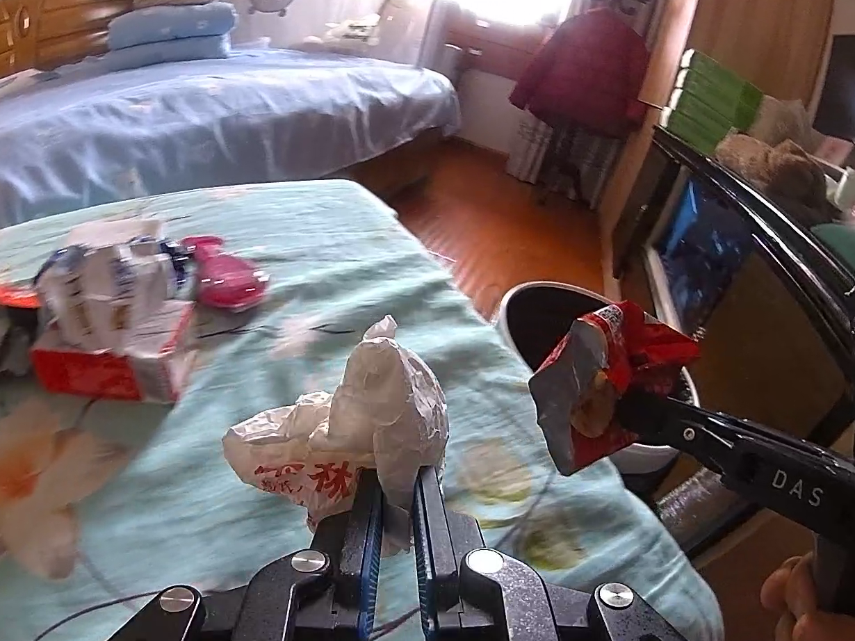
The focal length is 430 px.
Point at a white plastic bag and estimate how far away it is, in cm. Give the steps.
Position in the image: (306, 452)
Edges: (283, 494), (438, 383)
Apparent size = sqrt((438 - 283)**2 + (494 - 383)**2) = 191 px
Actual size ~ 5.4 cm
Depth = focal length * actual size / apparent size = 430 * 5.4 / 191 = 12.2 cm
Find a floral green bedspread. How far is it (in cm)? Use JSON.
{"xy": [48, 553], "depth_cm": 12.4}
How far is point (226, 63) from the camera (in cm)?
110.5
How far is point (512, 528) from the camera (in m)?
0.177
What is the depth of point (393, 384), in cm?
10.5
